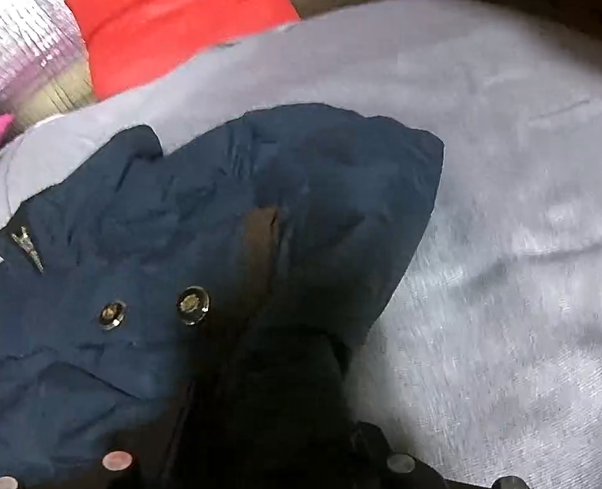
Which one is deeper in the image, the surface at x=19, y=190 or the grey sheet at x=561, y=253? surface at x=19, y=190
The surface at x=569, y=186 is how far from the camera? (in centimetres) 17.5
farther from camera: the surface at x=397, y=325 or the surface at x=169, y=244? surface at x=169, y=244
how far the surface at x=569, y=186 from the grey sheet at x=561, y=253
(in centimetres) 4.9
